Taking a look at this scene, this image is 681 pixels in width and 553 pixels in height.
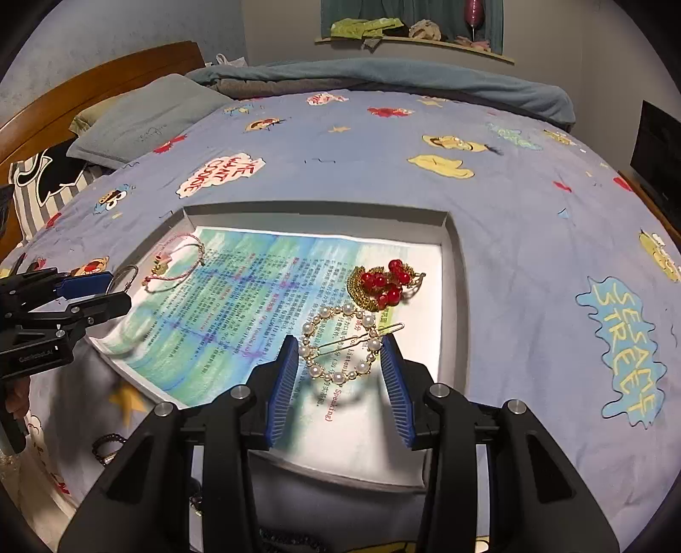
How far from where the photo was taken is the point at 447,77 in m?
0.745

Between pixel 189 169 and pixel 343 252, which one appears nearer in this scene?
pixel 343 252

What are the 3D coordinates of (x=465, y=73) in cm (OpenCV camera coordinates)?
(52.1, -83.1, 71.9)

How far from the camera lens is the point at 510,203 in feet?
0.854

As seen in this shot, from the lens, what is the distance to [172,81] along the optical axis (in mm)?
767

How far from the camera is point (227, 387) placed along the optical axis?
14.6cm

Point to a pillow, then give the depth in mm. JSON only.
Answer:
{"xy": [145, 115], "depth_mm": 629}

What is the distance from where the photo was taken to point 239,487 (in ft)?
0.135

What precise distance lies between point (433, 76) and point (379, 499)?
47.00 inches

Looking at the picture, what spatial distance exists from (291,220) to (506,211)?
0.786 ft

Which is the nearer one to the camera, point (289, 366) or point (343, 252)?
point (289, 366)

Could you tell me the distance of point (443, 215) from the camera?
0.635ft

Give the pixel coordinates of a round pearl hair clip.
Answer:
[339,377]

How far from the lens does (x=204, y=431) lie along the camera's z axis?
61mm

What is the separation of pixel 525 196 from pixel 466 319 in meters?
0.274

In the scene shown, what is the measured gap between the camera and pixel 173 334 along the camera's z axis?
17.8 centimetres

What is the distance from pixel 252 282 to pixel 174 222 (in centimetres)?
14.9

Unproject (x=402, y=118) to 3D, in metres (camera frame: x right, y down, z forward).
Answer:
(0.158, -0.388, 0.537)
